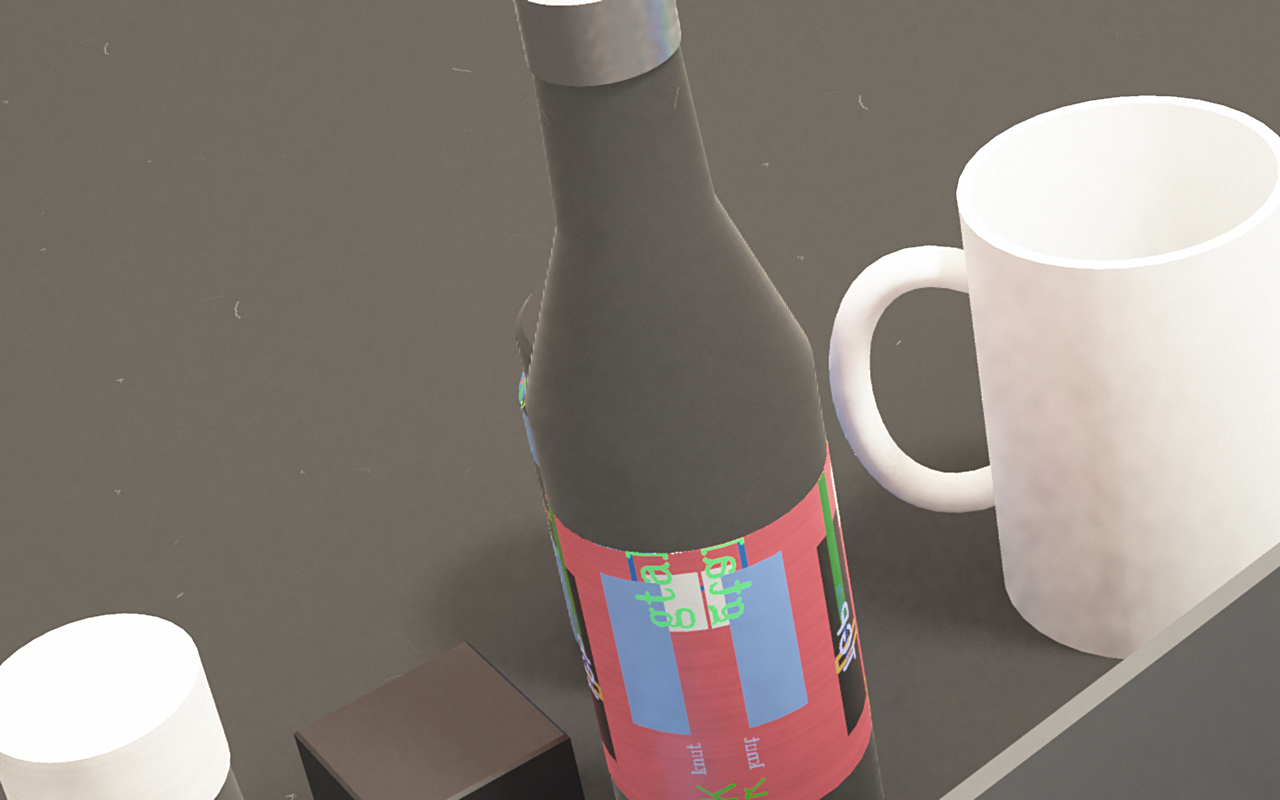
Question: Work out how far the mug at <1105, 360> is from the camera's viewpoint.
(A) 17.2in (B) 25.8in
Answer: (B) 25.8in

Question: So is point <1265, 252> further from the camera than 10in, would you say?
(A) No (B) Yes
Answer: (B) Yes

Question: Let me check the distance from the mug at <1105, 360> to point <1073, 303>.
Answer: 0.6in.

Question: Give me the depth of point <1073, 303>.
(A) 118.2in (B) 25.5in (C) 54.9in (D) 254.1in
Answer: (B) 25.5in

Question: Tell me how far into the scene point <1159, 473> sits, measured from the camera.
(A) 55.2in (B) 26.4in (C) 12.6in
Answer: (B) 26.4in

